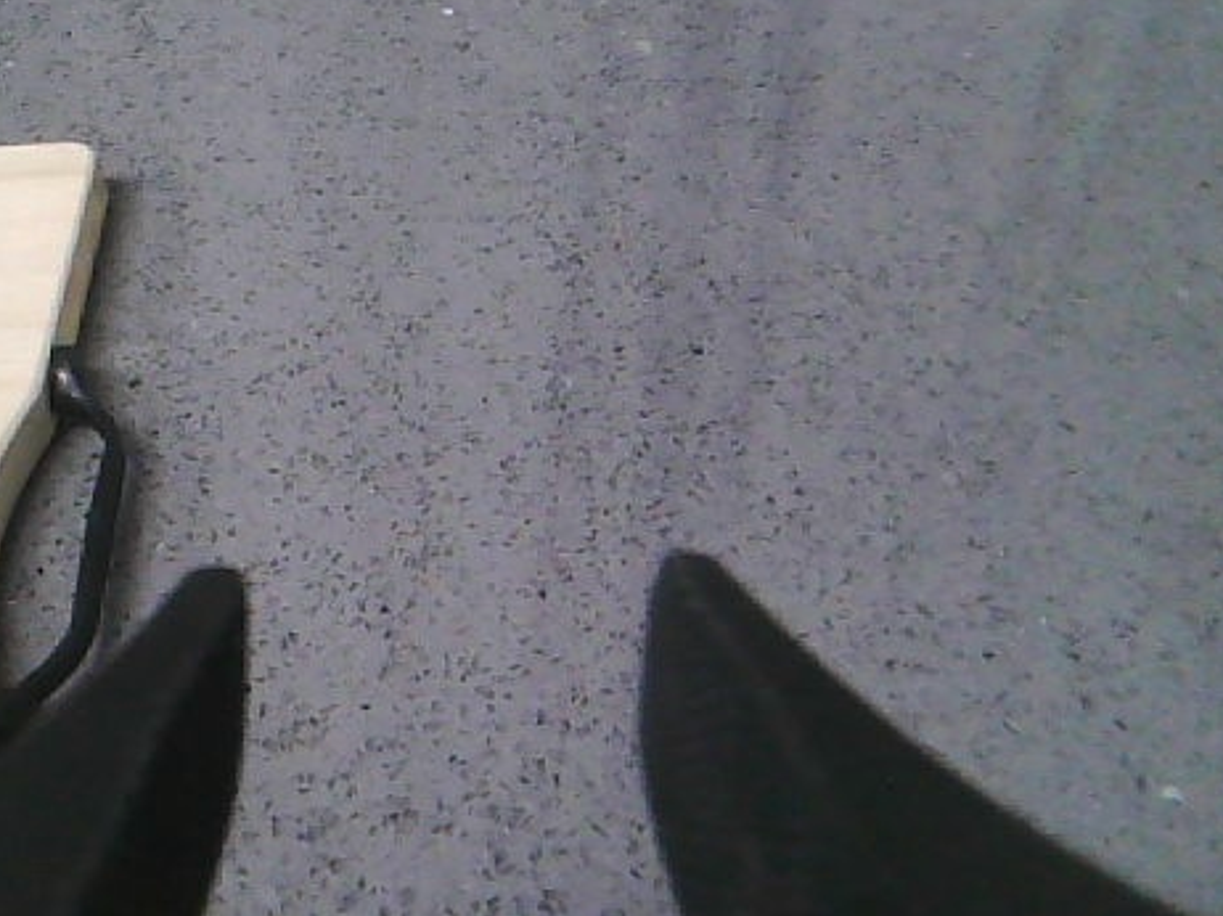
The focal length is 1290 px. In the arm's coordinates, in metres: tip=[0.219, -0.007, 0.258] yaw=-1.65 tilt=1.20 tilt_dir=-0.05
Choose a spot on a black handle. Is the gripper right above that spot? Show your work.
Black handle: at (101, 536)
Spot straight below the gripper: below the image
Error right in the image ≈ -0.089 m
Error up in the image ≈ 0.116 m
Image right, in the arm's axes = (cos(yaw), sin(yaw)) = (cos(-1.65), sin(-1.65)) = (-0.079, -0.997)
Image up, in the arm's axes = (-sin(yaw), cos(yaw)) = (0.997, -0.079)
Move = error right × image right + error up × image up = -0.089 × (-0.079, -0.997) + 0.116 × (0.997, -0.079) = (0.123, 0.080) m
Target = tip + move = (0.219, -0.007) + (0.123, 0.080) = (0.342, 0.073) m
Length of the move = √(0.123² + 0.080²) = 0.147 m
Lined up (within 0.02 m)? 0.147 ≥ 0.02, so no
